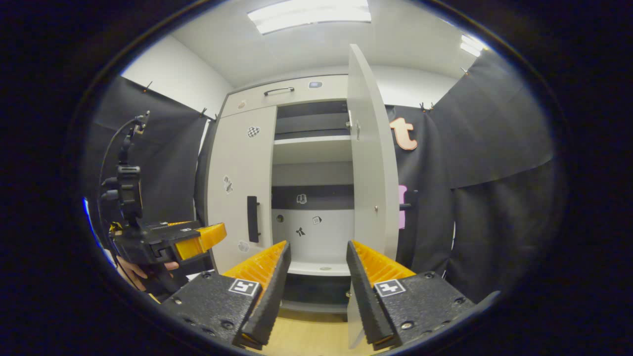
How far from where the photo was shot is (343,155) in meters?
0.565

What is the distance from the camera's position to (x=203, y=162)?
2.749ft

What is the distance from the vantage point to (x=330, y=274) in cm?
38.9

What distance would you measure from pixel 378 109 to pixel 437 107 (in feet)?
3.675

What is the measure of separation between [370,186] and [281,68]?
1.709 m

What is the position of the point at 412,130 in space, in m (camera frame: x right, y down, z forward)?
(0.609, -0.374, 0.832)

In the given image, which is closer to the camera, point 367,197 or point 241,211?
point 367,197

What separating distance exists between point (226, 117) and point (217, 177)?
257mm

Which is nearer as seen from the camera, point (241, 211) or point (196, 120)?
point (241, 211)

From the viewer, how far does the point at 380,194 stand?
15.8 centimetres

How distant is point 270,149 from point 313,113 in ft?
0.730

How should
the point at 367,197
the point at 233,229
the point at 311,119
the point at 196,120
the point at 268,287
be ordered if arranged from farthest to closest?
the point at 196,120 → the point at 311,119 → the point at 233,229 → the point at 367,197 → the point at 268,287

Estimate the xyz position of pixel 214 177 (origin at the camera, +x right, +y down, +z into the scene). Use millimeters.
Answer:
(-342, -18, 450)

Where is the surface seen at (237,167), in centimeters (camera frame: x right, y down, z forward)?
(-24.0, -4.8, 42.9)

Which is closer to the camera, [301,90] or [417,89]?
[301,90]

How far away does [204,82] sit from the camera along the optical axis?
0.945 m

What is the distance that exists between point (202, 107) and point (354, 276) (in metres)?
1.591

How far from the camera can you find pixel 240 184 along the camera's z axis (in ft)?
1.369

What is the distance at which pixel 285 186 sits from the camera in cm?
71.5

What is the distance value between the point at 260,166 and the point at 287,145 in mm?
109

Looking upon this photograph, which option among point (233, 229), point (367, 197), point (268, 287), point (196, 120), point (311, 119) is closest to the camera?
point (268, 287)

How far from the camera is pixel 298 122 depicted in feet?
1.984

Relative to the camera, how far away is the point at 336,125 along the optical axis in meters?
0.624
